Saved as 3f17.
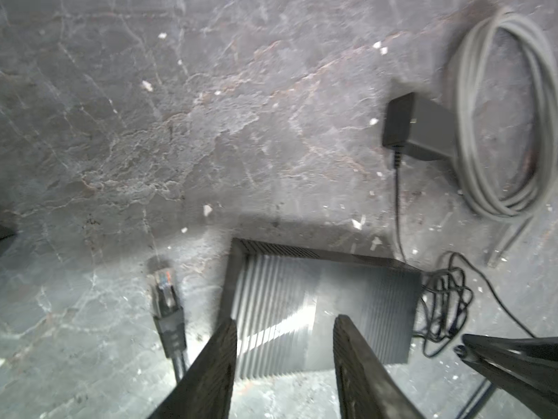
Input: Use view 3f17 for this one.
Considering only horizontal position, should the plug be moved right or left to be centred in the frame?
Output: left
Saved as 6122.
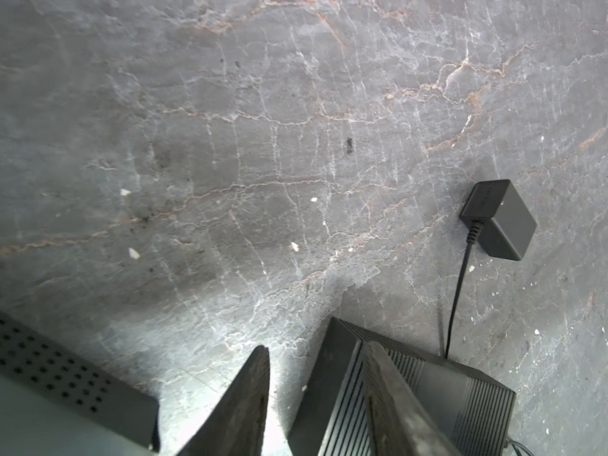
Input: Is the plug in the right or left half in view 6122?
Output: right
